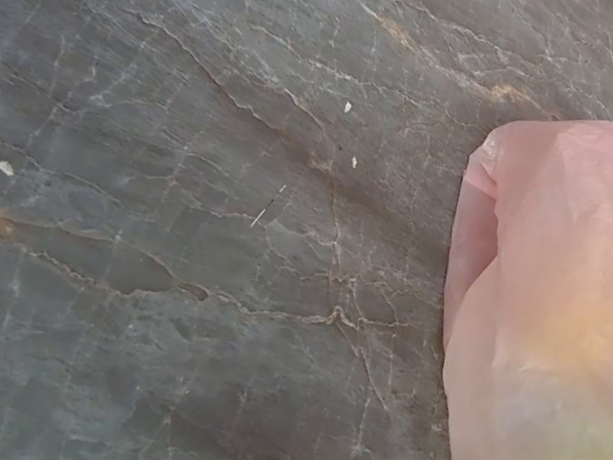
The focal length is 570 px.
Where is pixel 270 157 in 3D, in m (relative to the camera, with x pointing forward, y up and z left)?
(0.273, 0.031, 0.013)

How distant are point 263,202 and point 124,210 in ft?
0.18

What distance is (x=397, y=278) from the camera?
276mm

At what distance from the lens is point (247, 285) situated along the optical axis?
0.25 m

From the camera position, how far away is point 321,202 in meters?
0.28

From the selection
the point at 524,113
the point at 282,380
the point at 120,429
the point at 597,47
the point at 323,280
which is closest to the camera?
the point at 120,429

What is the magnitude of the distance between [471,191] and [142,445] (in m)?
0.19

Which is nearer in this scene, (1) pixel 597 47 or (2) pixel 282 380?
(2) pixel 282 380

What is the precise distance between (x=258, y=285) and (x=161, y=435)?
0.205 feet

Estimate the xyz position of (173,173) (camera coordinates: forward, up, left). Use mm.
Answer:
(256, 22, 50)

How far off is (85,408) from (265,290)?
0.07 meters

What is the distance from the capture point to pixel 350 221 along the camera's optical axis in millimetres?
277

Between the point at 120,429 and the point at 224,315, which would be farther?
the point at 224,315

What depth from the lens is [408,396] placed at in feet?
0.85

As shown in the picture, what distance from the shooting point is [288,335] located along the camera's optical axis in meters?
0.25

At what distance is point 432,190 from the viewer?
30.2cm

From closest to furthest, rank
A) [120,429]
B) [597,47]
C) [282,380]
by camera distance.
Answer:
1. [120,429]
2. [282,380]
3. [597,47]

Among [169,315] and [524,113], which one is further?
[524,113]

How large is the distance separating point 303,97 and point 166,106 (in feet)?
0.21

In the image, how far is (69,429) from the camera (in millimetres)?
215

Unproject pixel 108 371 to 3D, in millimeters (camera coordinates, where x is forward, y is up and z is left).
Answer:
(224, -46, 64)

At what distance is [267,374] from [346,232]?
0.07 meters

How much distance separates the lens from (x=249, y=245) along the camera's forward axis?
0.26 meters
